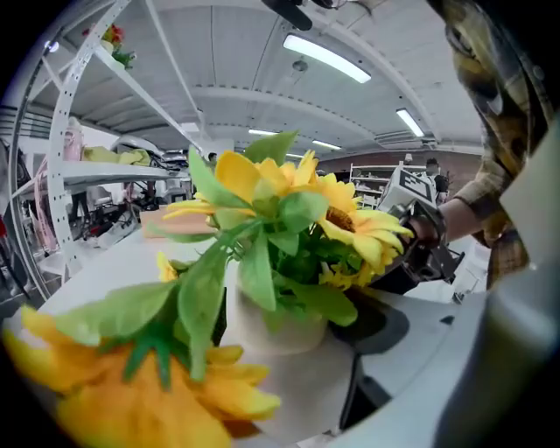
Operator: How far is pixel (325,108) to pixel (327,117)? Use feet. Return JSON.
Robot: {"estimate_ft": 0.8}
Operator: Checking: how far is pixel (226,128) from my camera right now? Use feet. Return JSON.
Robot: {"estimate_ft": 12.4}
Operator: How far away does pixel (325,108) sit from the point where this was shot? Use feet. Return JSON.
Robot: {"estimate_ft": 8.1}
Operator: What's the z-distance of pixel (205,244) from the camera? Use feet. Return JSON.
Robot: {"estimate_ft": 1.0}
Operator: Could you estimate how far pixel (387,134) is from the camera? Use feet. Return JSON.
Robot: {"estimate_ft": 9.4}
